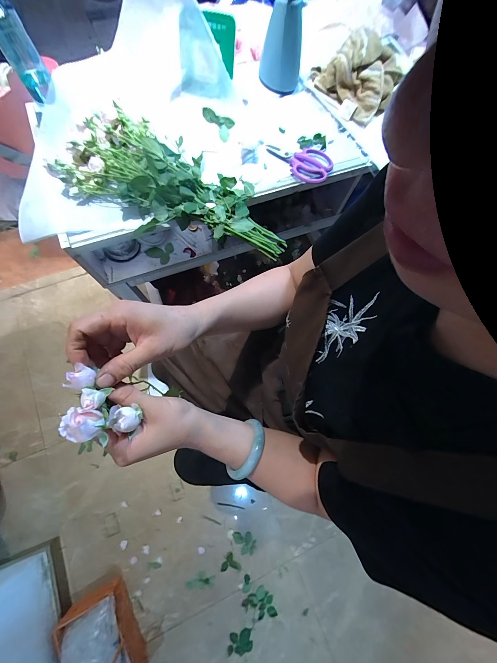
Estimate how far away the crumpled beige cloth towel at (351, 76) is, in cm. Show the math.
Opposite edges: (393, 43), (338, 103)
Physical size ≈ 19.6 cm
Size in pixels = √((393 - 338)² + (103 - 43)²) = 81 px
Focal length ≈ 260 px
Distance from the camera = focal length × physical size / size in pixels = 260 × 19.6 / 81 = 62.9 cm
